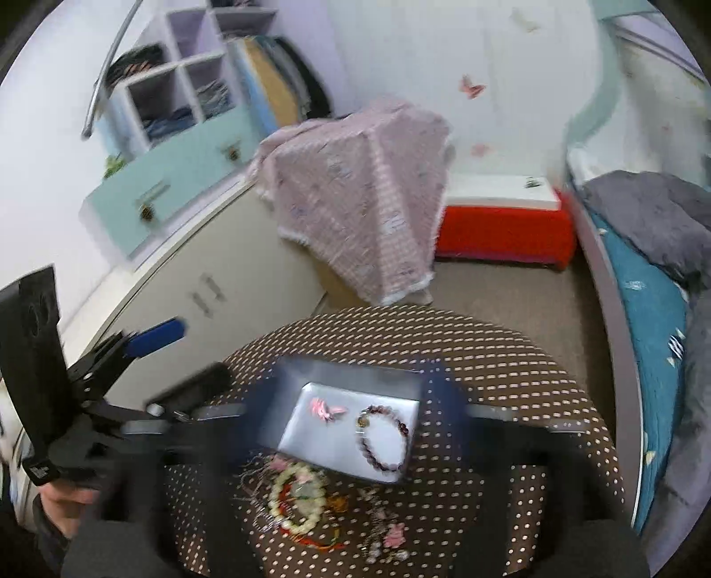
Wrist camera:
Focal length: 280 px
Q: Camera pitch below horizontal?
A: ~41°
